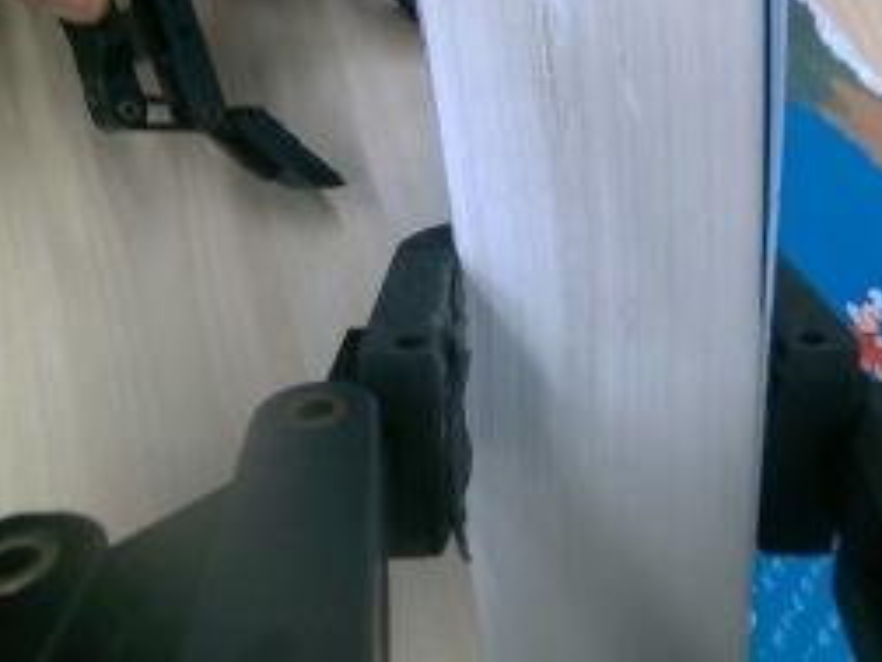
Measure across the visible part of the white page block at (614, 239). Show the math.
Physical size: about 3.5 cm
Opposite edges: (459, 245), (774, 234)
Size in pixels = sqrt((774 - 459)^2 + (245 - 234)^2) = 315 px
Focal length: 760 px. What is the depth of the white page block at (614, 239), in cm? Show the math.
Distance = focal length * physical size / size in pixels = 760 * 3.5 / 315 = 8.4 cm
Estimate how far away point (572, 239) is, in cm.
8.4
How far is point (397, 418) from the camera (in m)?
0.075
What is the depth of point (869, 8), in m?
0.309
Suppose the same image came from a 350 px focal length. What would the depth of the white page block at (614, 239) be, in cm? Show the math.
Distance = focal length * physical size / size in pixels = 350 * 3.5 / 315 = 3.9 cm
